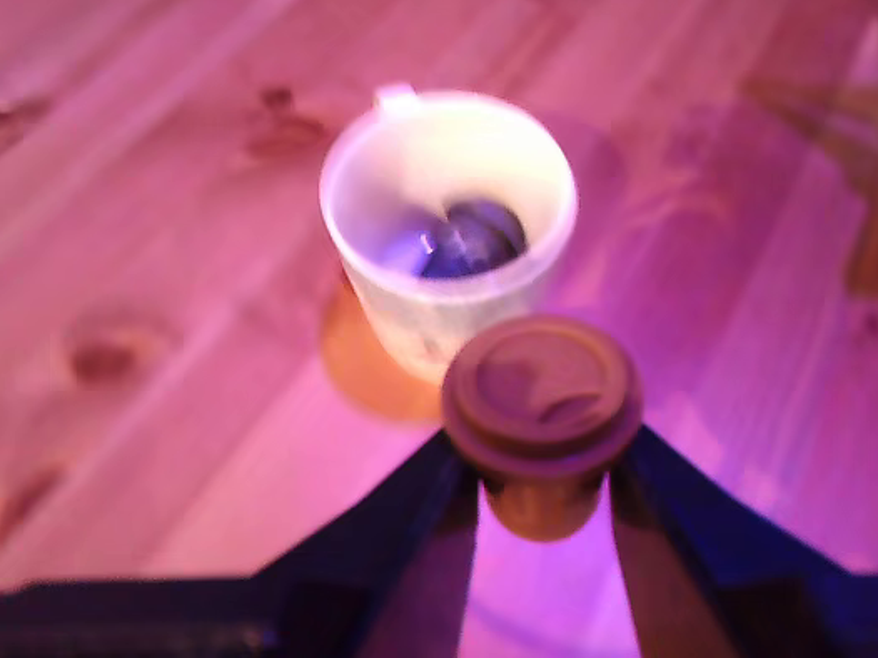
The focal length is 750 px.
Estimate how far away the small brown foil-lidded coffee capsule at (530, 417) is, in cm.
10.0
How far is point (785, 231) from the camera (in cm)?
33.8
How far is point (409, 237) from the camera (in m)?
0.309
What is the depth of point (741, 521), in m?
0.087
